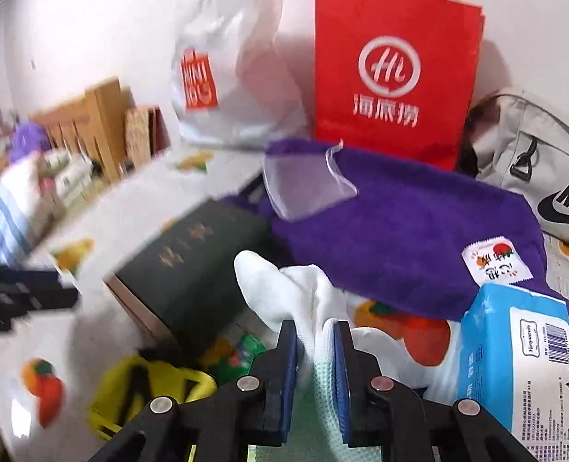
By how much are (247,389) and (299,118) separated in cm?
43.6

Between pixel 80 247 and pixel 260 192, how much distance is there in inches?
10.01

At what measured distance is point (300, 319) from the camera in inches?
4.88

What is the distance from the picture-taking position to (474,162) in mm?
358

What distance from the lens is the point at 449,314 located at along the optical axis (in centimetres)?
19.6

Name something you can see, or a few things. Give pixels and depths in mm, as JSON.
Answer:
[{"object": "purple towel", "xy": [401, 230], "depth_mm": 286}, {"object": "white glove", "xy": [305, 294], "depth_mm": 137}]

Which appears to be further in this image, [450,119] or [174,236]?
[450,119]

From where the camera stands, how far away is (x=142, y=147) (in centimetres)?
78.1

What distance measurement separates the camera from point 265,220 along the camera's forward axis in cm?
22.0

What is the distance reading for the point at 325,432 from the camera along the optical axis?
9.3 cm

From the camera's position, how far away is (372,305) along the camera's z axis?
22.1cm

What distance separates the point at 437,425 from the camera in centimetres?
5.3

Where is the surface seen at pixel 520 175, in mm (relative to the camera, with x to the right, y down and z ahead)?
(307, -84, 274)

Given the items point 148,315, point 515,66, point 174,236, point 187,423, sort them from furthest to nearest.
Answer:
point 515,66 > point 174,236 > point 148,315 > point 187,423

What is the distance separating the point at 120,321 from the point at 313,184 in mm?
262

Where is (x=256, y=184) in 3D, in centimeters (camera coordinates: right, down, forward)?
(-3.3, -5.4, 32.5)

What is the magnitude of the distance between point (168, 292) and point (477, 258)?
277 millimetres

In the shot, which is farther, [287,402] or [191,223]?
[191,223]
